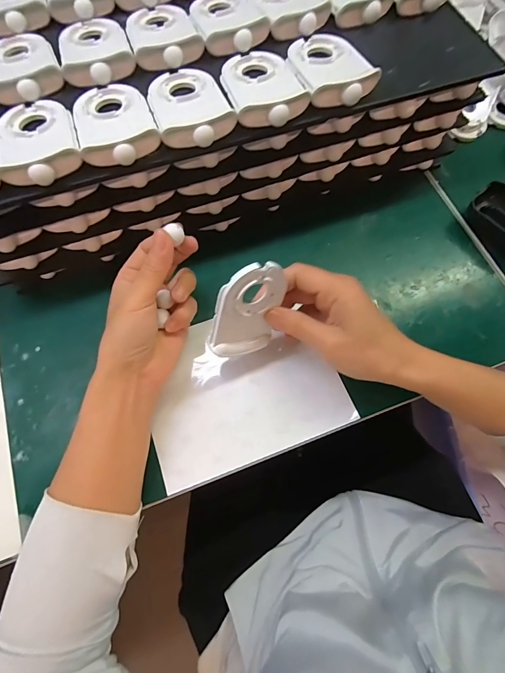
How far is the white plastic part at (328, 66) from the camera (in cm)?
28.0
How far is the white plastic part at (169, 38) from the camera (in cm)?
29.5
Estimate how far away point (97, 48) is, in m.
0.279
